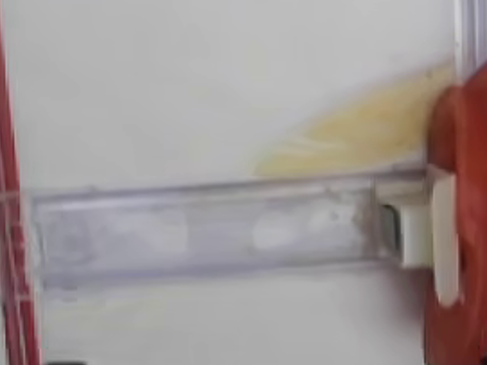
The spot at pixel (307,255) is 0 cm above the tabletop.
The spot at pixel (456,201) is 4 cm above the tabletop.
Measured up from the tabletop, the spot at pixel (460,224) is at 5 cm.
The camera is 31 cm above the tabletop.
